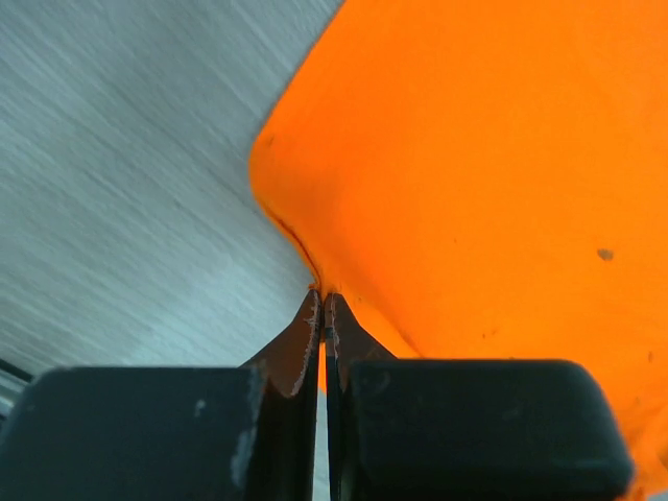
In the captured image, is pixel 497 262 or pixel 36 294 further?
pixel 497 262

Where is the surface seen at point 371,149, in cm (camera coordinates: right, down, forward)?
(2.2, -6.3, 25.0)

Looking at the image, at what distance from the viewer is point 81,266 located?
22.6cm

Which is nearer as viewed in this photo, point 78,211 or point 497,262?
point 78,211

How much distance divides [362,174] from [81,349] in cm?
19.9

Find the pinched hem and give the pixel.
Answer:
[323,297]

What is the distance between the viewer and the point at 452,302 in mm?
306

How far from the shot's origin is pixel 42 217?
0.213m

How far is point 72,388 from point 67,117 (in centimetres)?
21.8

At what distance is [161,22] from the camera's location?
200 mm

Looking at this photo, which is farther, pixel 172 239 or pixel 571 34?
pixel 571 34

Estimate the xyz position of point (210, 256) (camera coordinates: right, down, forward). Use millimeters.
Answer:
(-74, 2, 244)

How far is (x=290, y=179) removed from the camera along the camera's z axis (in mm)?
243

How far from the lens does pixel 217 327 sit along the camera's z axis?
260mm

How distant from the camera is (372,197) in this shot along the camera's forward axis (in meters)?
0.261

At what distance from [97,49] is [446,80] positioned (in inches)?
7.49

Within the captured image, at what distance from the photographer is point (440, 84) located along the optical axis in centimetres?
24.8

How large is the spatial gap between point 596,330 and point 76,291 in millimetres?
402
